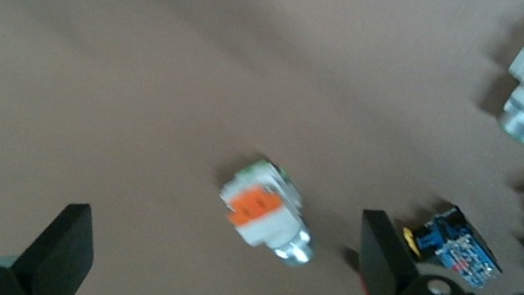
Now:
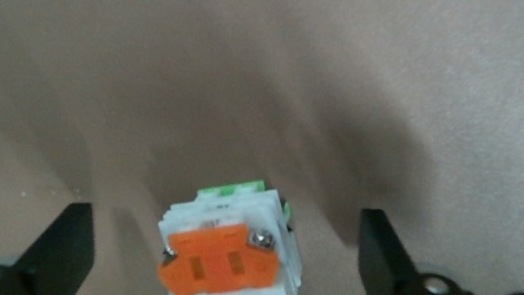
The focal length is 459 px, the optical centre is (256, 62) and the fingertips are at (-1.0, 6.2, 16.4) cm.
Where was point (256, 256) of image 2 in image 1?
[265, 198]
